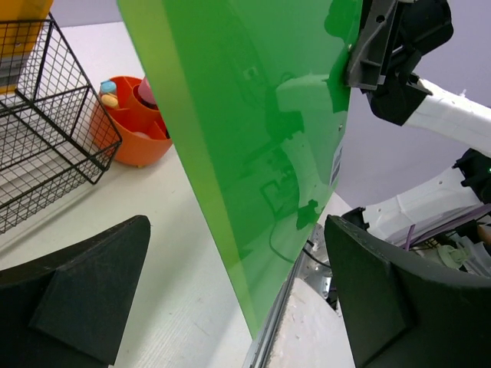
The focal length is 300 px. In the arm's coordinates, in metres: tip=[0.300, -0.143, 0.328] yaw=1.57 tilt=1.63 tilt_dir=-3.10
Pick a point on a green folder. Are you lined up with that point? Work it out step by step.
Green folder: at (253, 138)
Going straight down, the gripper lands at: (234, 222)
Error right in the image ≈ -0.011 m (as if seen from straight overhead; perspective puts the point's pixel right of the landing spot)
Error up in the image ≈ 0.024 m
Image right, in the arm's axes = (cos(yaw), sin(yaw)) = (cos(1.57), sin(1.57)) = (0.001, 1.000)
Image up, in the arm's axes = (-sin(yaw), cos(yaw)) = (-1.000, 0.001)
Move = error right × image right + error up × image up = -0.011 × (0.001, 1.000) + 0.024 × (-1.000, 0.001) = (-0.024, -0.011) m
New position = tip + move = (0.300, -0.143) + (-0.024, -0.011) = (0.276, -0.154) m
Length of the move = √((-0.024)² + (-0.011)²) = 0.026 m
Lined up (within 0.02 m)? 0.026 ≥ 0.02, so no
